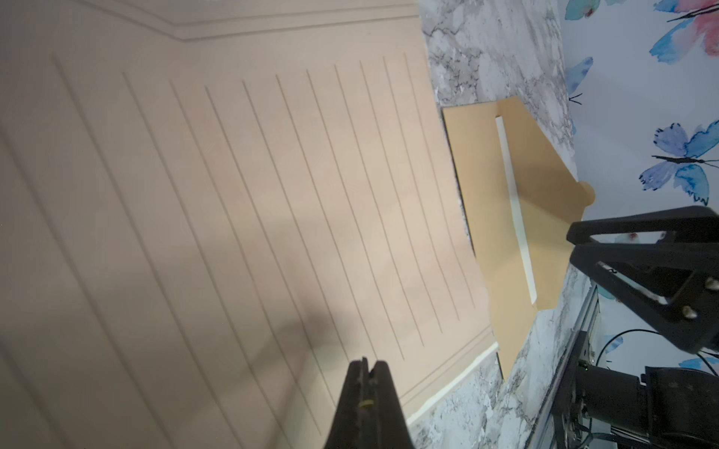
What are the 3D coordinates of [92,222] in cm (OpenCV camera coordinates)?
(-7.0, -0.2, 6.5)

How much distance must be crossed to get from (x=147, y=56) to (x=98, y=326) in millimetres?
71

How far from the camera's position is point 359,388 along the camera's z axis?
0.253 feet

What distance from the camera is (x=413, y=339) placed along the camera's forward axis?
14.3 cm

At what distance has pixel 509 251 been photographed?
0.808ft

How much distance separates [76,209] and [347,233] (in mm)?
83

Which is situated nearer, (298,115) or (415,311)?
(298,115)

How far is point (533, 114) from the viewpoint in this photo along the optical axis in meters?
0.336

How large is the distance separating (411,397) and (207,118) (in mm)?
159

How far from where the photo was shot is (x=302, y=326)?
10.3cm

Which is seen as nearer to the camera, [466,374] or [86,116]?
[86,116]

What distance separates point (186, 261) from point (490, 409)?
0.239m

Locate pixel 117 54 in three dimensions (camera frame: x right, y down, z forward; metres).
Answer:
(-0.067, -0.045, 0.069)

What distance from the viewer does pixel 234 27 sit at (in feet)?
0.295

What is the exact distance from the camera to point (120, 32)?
0.070 meters

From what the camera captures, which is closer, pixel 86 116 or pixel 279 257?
pixel 86 116

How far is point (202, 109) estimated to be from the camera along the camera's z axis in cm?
8.2

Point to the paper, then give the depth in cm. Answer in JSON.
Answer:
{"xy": [233, 194], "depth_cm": 8.7}
